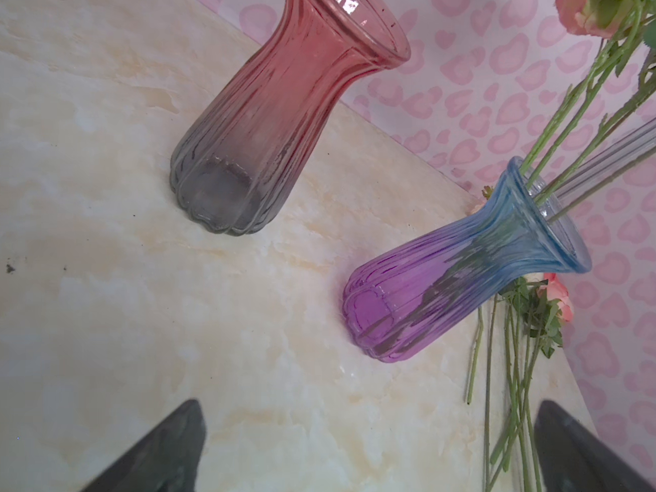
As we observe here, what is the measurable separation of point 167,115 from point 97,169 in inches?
3.84

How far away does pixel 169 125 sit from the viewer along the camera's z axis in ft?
1.163

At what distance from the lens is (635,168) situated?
2.326ft

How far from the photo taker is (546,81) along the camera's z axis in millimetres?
615

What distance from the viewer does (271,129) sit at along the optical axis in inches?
9.95

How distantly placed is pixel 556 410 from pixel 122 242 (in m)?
0.290

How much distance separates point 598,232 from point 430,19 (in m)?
0.619

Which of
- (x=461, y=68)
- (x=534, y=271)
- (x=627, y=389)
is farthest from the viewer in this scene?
(x=627, y=389)

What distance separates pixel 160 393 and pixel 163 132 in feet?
0.740

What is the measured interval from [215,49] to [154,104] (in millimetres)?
150

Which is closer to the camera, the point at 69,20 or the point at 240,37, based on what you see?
the point at 69,20

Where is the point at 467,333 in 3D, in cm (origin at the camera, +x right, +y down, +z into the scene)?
(21.5, 12.4, 50.2)

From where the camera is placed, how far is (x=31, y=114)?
0.281 metres

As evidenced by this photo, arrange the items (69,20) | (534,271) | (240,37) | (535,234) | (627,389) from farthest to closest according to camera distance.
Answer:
(627,389) → (240,37) → (69,20) → (534,271) → (535,234)

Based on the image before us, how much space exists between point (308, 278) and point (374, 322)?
3.27 inches

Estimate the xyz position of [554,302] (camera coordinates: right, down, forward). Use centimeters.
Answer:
(46.6, 11.0, 65.0)

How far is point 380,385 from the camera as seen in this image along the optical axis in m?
0.358

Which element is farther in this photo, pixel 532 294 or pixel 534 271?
pixel 532 294

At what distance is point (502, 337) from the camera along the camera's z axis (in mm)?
563

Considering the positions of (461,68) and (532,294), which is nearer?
(461,68)

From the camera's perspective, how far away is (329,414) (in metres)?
0.308

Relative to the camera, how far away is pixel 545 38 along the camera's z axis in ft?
1.808

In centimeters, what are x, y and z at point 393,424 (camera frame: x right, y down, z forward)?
(6.8, 16.8, 34.5)
